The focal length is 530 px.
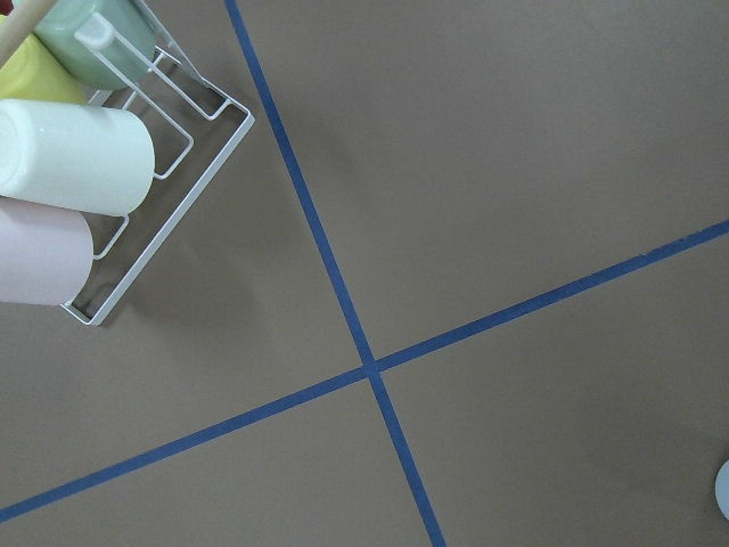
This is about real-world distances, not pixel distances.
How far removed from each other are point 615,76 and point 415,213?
7.95 inches

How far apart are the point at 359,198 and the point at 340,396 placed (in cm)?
16.3

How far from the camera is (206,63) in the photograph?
47.8 cm

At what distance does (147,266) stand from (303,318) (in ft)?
0.47

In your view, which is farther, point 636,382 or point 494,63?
point 494,63

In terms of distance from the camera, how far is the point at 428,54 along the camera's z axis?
459 mm

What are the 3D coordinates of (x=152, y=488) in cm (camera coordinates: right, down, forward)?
(-17.2, 17.1, 42.8)

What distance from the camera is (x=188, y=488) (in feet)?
1.40

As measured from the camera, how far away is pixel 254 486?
0.42 metres

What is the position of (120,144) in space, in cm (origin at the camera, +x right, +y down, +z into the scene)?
(-16.3, -8.8, 35.1)

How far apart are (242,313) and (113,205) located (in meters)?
0.13

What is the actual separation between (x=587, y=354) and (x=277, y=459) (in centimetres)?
25.7

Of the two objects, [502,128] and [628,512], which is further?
[502,128]

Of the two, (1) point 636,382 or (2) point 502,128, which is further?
(2) point 502,128

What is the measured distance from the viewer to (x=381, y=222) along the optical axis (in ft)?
1.45

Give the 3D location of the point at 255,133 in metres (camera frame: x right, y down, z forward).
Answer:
(-0.096, -0.125, 0.463)

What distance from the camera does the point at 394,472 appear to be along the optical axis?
0.41 m

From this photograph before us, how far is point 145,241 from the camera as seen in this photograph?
1.500ft

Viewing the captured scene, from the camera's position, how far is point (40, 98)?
32.8cm

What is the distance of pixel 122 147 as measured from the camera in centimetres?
35.3

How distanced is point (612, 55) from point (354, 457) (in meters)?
0.39
